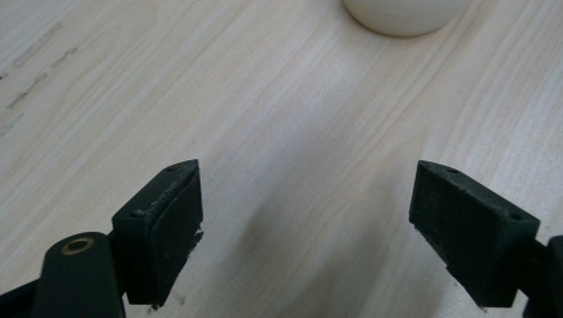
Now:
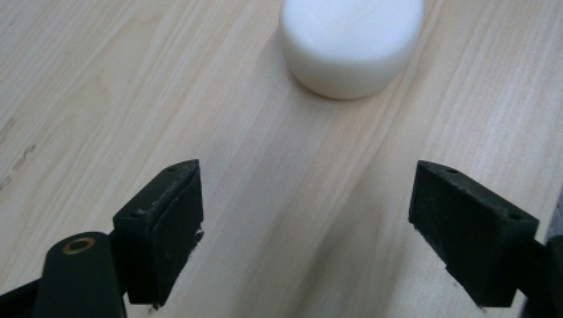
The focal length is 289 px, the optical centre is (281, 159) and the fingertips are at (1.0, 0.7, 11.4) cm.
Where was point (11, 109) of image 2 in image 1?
[60, 14]
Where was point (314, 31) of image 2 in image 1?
out of view
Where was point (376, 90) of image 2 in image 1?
[431, 29]
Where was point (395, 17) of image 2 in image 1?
out of view
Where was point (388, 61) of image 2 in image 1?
out of view
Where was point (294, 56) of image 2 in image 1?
out of view
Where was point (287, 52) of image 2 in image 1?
out of view
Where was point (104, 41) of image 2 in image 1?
out of view
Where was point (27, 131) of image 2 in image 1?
[71, 36]
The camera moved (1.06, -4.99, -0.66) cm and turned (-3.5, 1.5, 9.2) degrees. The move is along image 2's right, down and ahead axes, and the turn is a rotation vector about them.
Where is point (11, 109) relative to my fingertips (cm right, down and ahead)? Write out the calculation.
Same point in image 1: (60, 14)
Lens distortion: small
With the camera's turn undone = (60, 14) rotated by (3.5, -1.5, -9.2) degrees = (18, 28)
Shift in y = 28 − 109 = -81 px
Pixels from centre = 28 − 159 = -131 px
Depth = (focal length × move down − pixels from centre × move ahead) / shift = (289 × (-4.99) − (-131) × (-0.66)) / (-81) = (-1442.11 − 86.46) / (-81) = -1528.57 / (-81) = 18.9 cm
Right of the camera ≈ -17.9 cm
Down from the camera ≈ -3.3 cm
Offset = (right, down, depth) − fingertips = (-17.9, -3.3, 18.9) − (1.0, 0.7, 11.4) = (-18.9, -4.0, 7.5) cm
If I closed now, would that point be between the fingertips? no
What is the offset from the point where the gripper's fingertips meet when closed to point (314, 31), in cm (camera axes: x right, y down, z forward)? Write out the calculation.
Same point in image 1: out of view, so can't triangulate
Depth by eye ≈ 12.5 cm
Right of the camera = (x − centre x) × depth / focal length = (314 − 281) × 12.5 / 289 = 1.4 cm
Down from the camera = (y − centre y) × depth / focal length = (31 − 159) × 12.5 / 289 = -5.5 cm
Offset = (right, down, depth) − fingertips = (1.4, -5.5, 12.5) − (1.0, 0.7, 11.4) = (0.4, -6.2, 1.1) cm
If I closed now, would that point be between the fingertips? no
